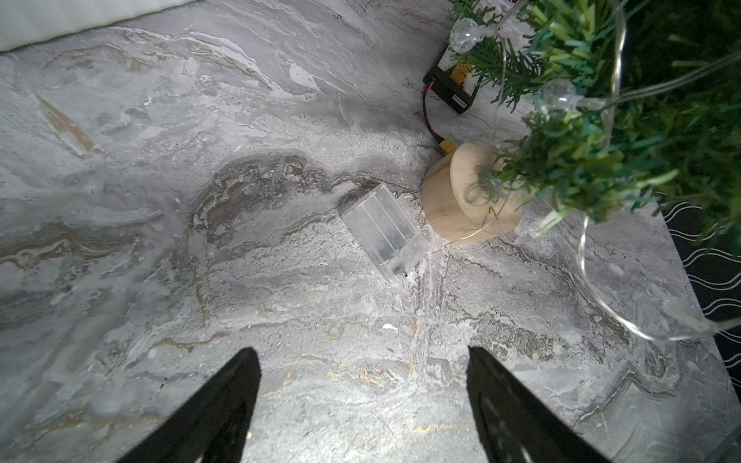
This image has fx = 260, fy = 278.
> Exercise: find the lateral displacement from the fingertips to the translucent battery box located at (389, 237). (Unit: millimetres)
About 22 mm to the right, I think.
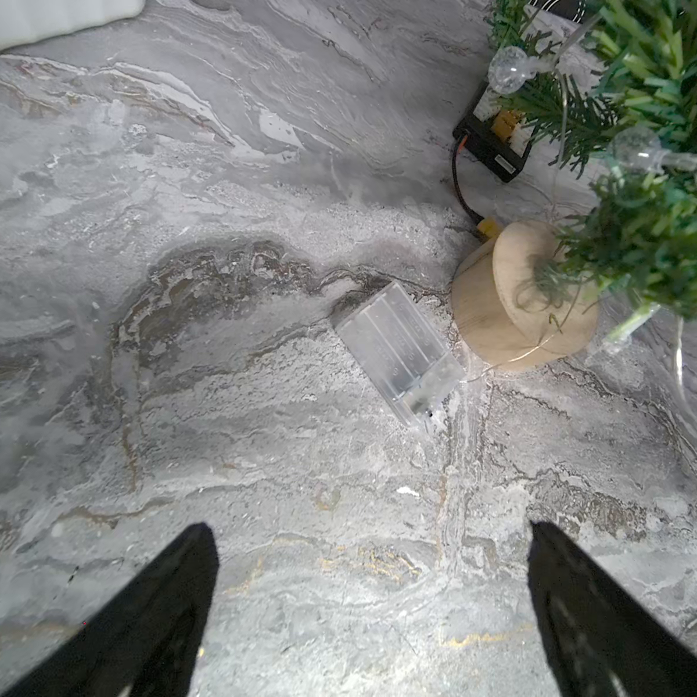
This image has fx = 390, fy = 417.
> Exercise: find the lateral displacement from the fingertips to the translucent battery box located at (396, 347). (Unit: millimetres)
About 14 mm to the right, I think.
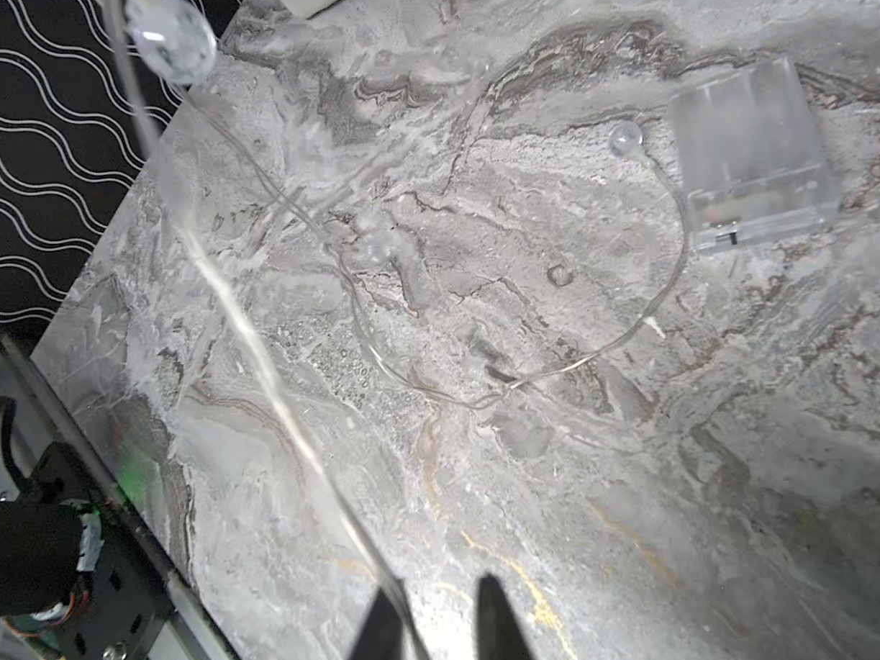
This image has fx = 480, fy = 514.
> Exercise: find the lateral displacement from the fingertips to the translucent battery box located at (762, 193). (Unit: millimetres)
About 140 mm to the right, I think.
